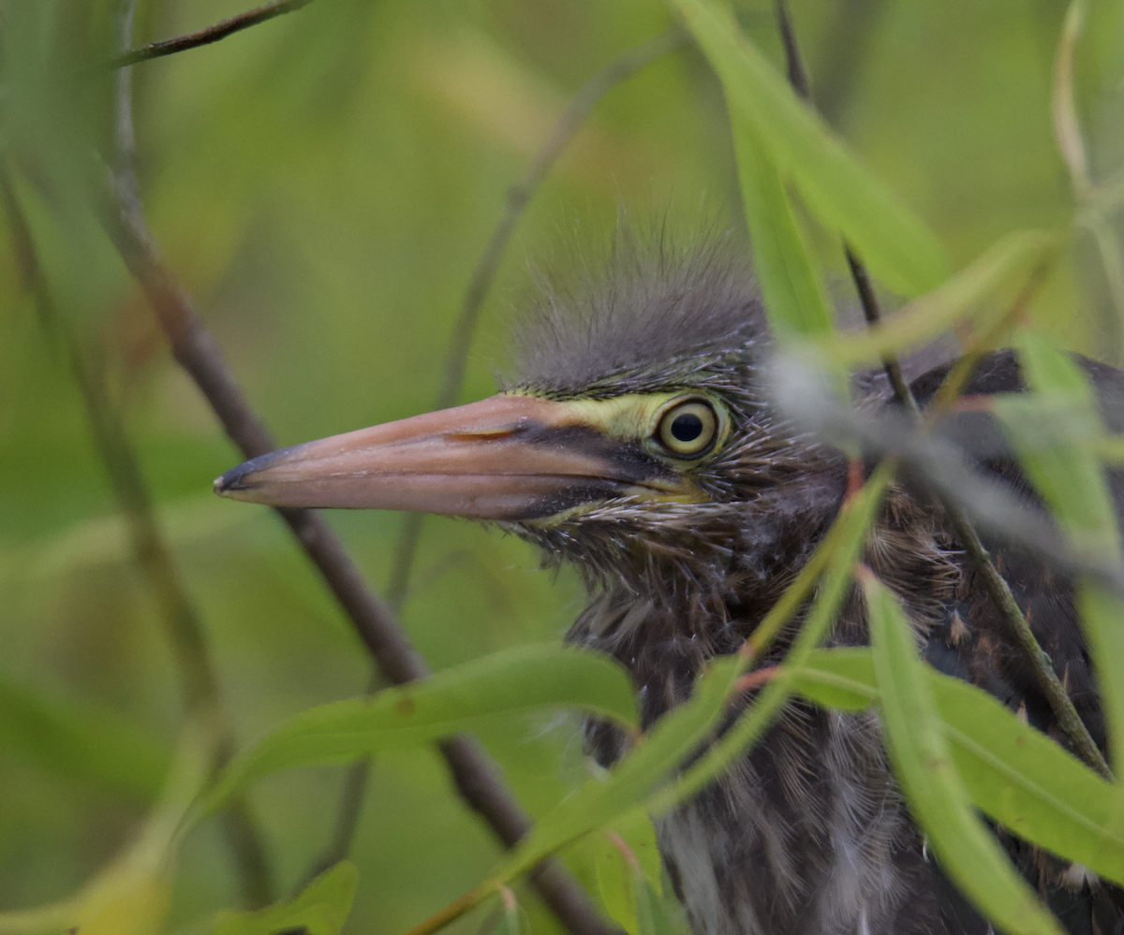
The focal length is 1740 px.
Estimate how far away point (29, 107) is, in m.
0.234
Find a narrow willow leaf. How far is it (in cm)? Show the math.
Pixel: (435, 711)
Edges: (199, 806), (620, 667)
Size in the image = √((620 - 199)² + (806 - 667)²) = 443 px
Actual size ≈ 5.8 cm
Distance = focal length · actual size / size in the image = 1740 · 5.8 / 443 = 22.8 cm
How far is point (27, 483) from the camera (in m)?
0.339
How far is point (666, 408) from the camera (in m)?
0.305
